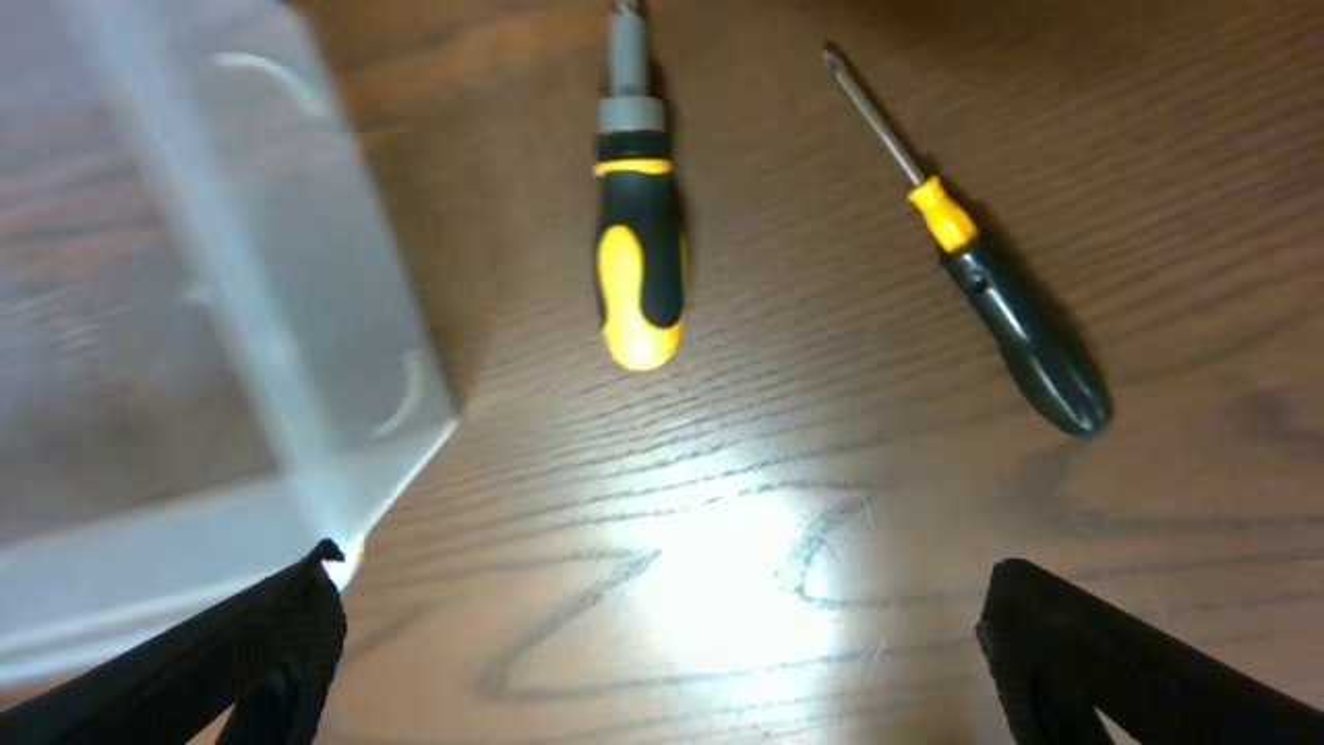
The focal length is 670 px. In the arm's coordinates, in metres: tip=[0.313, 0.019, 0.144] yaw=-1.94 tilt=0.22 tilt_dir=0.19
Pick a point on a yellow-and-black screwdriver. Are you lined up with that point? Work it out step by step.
Yellow-and-black screwdriver: at (636, 261)
Where the gripper would land: (709, 366)
Gap right in the picture ≈ -0.021 m
Gap up in the picture ≈ 0.039 m
Picture right, in the arm's axes = (cos(yaw), sin(yaw)) = (cos(-1.94), sin(-1.94)) = (-0.361, -0.933)
Picture up, in the arm's axes = (-sin(yaw), cos(yaw)) = (0.933, -0.361)
Move = gap right · picture right + gap up · picture up = -0.021 · (-0.361, -0.933) + 0.039 · (0.933, -0.361) = (0.044, 0.006) m
New position = tip + move = (0.313, 0.019) + (0.044, 0.006) = (0.357, 0.025) m
Length of the move = √(0.044² + 0.006²) = 0.044 m
Lined up (within 0.02 m)? 0.044 ≥ 0.02, so no
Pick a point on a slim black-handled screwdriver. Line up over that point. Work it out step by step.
Slim black-handled screwdriver: at (994, 290)
Where the gripper would land: (709, 366)
Gap right in the picture ≈ 0.089 m
Gap up in the picture ≈ 0.031 m
Picture right, in the arm's axes = (cos(yaw), sin(yaw)) = (cos(-1.94), sin(-1.94)) = (-0.361, -0.933)
Picture up, in the arm's axes = (-sin(yaw), cos(yaw)) = (0.933, -0.361)
Move = gap right · picture right + gap up · picture up = 0.089 · (-0.361, -0.933) + 0.031 · (0.933, -0.361) = (-0.003, -0.094) m
New position = tip + move = (0.313, 0.019) + (-0.003, -0.094) = (0.310, -0.075) m
Length of the move = √((-0.003)² + (-0.094)²) = 0.094 m
Lined up before moving (within 0.02 m)? 0.094 ≥ 0.02, so no
